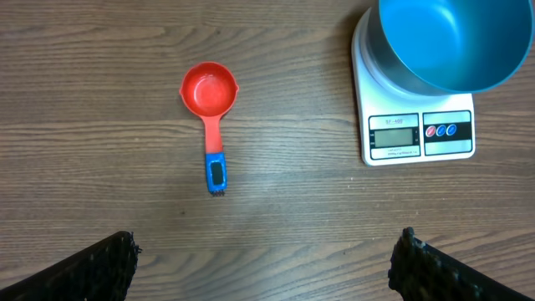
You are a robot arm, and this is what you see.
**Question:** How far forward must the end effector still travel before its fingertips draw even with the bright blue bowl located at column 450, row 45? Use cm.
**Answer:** 29.3 cm

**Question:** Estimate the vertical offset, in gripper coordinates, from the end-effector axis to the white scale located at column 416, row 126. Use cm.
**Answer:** 5.1 cm down

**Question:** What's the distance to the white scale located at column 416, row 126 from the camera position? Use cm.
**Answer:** 34.3 cm

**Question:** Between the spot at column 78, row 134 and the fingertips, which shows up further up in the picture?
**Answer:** The spot at column 78, row 134

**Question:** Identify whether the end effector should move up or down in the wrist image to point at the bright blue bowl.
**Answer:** Up

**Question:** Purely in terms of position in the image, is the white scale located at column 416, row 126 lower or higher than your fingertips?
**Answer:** Higher

